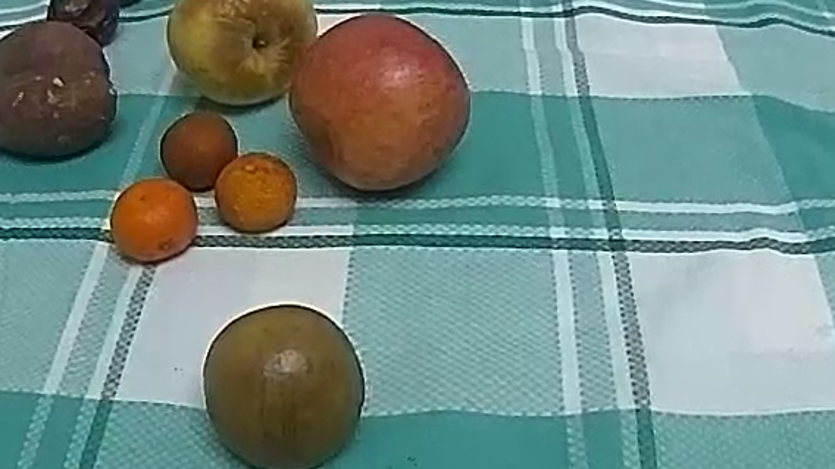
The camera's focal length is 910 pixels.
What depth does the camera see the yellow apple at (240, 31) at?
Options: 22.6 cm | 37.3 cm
37.3 cm
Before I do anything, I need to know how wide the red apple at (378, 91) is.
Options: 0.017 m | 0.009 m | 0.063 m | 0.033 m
0.063 m
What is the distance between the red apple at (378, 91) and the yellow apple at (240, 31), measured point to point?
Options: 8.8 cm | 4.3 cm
8.8 cm
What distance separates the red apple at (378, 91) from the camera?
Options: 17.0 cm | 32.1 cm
32.1 cm
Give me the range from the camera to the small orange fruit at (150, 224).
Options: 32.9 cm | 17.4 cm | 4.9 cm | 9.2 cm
32.9 cm
